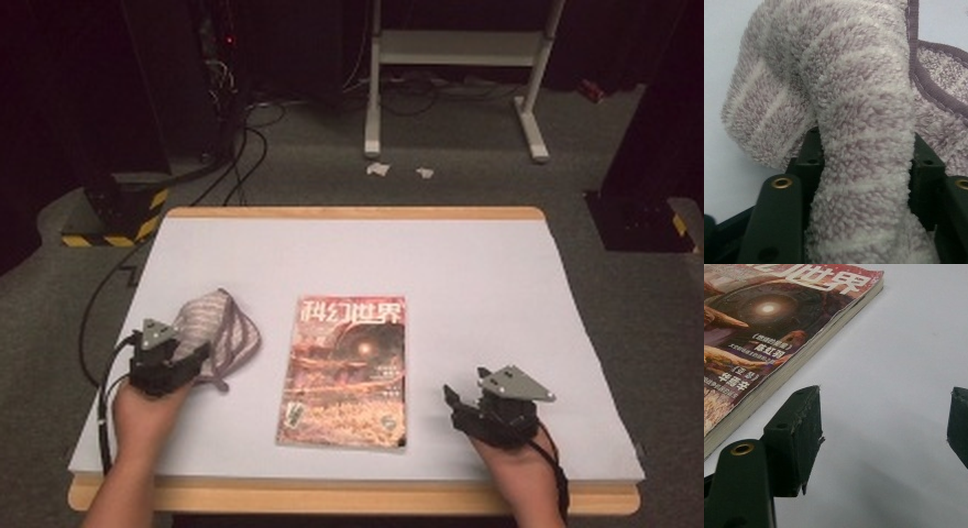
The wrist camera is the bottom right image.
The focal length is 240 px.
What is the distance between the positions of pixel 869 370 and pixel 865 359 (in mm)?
12

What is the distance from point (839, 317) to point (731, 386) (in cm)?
9.8

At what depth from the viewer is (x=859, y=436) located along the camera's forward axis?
142 millimetres

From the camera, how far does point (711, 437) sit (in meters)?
0.14

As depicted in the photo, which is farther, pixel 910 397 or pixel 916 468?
pixel 910 397

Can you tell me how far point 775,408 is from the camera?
0.16 metres

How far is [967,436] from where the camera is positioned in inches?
3.29

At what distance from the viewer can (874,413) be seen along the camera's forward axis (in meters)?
0.15

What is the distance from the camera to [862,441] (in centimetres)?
14.0

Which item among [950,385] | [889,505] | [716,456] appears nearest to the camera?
[889,505]

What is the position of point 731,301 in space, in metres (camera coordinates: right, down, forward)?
(-0.092, -0.084, 0.225)

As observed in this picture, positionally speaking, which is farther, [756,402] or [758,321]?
[758,321]

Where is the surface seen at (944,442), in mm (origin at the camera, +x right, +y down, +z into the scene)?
(64, 28, 135)

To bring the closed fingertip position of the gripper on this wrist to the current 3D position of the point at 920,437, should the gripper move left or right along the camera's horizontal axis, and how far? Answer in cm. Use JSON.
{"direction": "right", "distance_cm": 2.8}

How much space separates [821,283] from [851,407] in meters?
0.14

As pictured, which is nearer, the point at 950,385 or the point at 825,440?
the point at 825,440

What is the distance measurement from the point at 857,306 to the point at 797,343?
0.07 meters

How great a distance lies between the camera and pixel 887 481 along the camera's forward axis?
4.89 inches

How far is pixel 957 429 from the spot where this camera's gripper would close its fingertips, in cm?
3.3

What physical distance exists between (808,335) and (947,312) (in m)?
0.14

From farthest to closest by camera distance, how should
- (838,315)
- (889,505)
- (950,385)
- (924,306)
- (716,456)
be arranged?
(924,306) > (838,315) > (950,385) > (716,456) > (889,505)

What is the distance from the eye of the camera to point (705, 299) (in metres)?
0.23

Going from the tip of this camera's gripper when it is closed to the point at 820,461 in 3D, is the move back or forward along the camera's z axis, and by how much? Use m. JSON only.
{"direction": "forward", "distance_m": 0.023}

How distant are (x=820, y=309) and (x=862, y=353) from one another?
5.5 centimetres

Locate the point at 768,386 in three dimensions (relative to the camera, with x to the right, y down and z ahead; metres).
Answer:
(-0.043, -0.006, 0.160)

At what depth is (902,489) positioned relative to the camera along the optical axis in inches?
4.77

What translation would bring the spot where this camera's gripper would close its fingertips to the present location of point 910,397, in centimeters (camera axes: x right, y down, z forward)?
(2.8, -0.5, 4.7)
